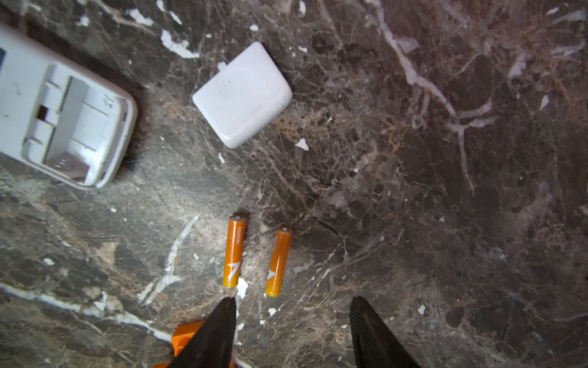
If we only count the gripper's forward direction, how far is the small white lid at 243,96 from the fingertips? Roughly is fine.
roughly 0.06 m
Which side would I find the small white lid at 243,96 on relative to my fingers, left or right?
left
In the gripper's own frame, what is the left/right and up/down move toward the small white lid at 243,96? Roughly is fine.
left by 0.03 m, up by 0.08 m
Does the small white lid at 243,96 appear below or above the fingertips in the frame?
above
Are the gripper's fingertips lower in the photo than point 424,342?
no
